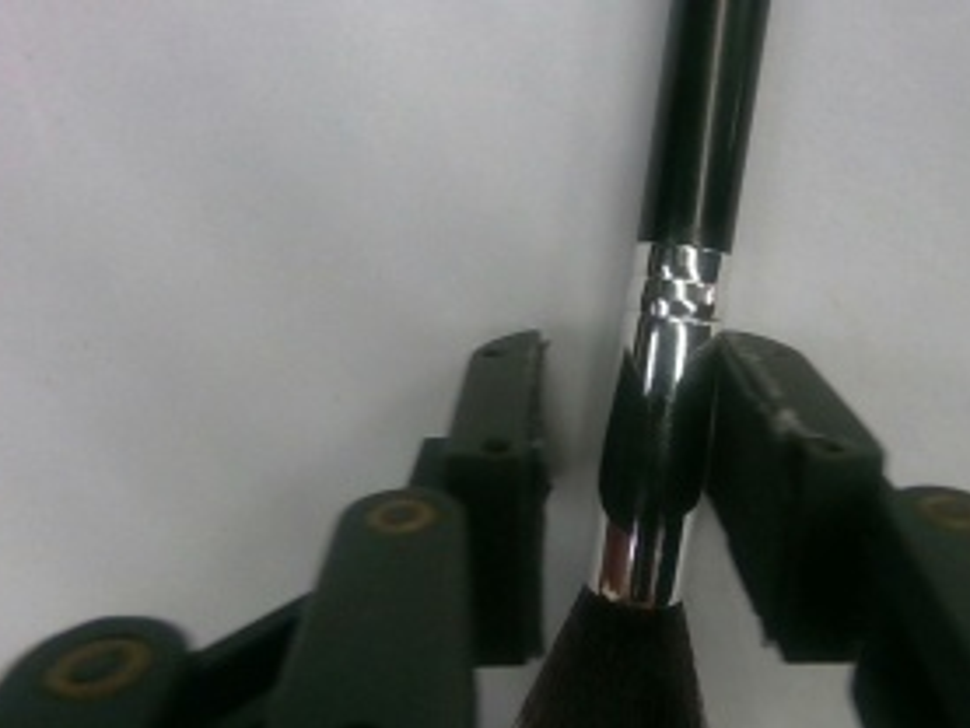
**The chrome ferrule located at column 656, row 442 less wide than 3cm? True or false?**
True

